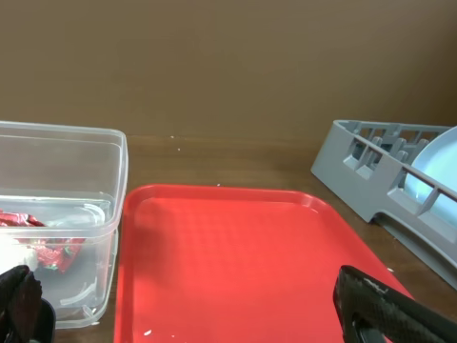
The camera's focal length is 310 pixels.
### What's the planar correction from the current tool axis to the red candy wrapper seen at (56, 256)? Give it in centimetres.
12.2 left, 12.7 down

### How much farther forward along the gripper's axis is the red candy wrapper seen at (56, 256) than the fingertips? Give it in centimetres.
15.4

